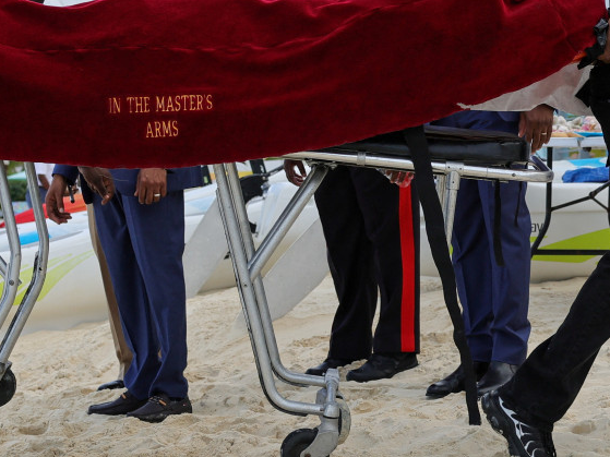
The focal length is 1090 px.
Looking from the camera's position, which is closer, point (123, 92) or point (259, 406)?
point (123, 92)

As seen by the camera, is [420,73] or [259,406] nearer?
[420,73]

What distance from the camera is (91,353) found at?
6450 millimetres

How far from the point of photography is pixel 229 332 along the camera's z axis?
6.43 metres

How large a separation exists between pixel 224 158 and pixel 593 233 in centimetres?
473

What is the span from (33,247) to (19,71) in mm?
5384

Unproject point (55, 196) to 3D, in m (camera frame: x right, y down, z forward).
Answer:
(-1.03, -0.13, 4.45)

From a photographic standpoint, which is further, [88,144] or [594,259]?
[594,259]

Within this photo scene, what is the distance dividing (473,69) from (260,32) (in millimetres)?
582

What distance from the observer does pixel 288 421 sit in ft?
13.5

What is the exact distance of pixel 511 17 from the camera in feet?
9.66

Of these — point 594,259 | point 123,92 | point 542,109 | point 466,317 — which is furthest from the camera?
point 594,259

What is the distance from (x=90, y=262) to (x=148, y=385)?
3.67 meters

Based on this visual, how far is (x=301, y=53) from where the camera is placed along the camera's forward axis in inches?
116

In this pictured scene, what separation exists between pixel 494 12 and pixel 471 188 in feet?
4.78

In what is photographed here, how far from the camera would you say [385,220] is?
4.83 meters

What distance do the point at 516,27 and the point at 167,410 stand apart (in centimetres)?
217

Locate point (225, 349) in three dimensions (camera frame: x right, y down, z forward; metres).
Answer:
(-0.44, 0.66, 5.99)

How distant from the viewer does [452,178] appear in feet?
10.8

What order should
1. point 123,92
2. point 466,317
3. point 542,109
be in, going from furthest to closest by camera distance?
point 466,317, point 542,109, point 123,92

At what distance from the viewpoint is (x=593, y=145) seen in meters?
6.35

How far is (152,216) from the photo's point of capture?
436 cm

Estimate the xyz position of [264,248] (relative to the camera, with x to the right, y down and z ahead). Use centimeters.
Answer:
(-12, 6, 319)
